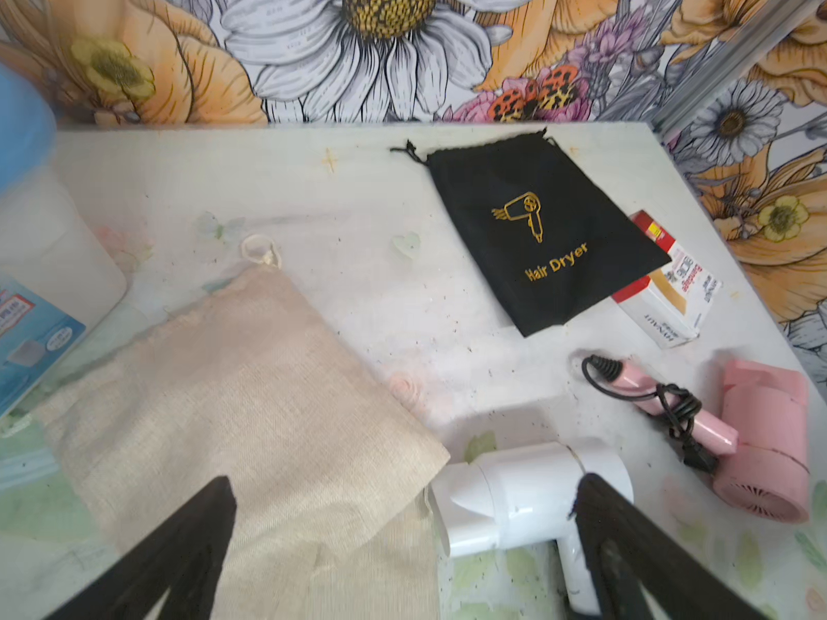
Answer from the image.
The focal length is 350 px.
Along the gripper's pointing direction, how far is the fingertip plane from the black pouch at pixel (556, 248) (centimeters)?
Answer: 34.9 centimeters
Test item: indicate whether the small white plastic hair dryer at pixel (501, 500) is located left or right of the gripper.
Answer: Right
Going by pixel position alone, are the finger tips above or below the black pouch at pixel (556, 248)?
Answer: Below
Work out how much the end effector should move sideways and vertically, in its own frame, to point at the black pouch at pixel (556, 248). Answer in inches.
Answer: Right by 7.2 inches / down by 2.1 inches
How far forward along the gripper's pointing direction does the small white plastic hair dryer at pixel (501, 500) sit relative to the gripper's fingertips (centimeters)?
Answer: 11.5 centimeters
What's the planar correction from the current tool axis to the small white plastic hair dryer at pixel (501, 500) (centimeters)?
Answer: Right by 7.2 centimeters / down by 16.7 centimeters
